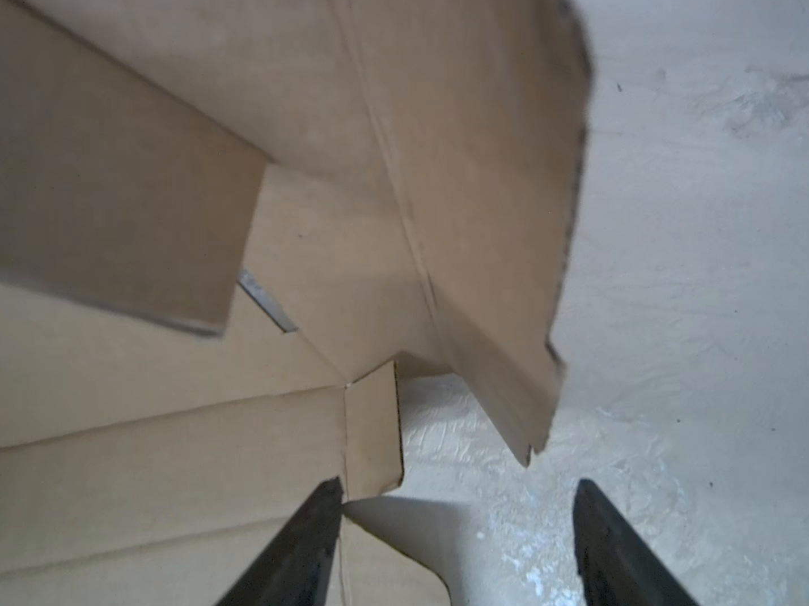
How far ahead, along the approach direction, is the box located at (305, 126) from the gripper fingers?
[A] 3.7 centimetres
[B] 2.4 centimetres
[B] 2.4 centimetres

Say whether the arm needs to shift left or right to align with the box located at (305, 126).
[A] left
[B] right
[A] left

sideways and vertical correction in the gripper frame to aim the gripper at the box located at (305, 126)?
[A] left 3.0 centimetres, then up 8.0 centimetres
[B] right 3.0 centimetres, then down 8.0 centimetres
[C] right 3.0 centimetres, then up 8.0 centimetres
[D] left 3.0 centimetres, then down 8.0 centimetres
[A] left 3.0 centimetres, then up 8.0 centimetres

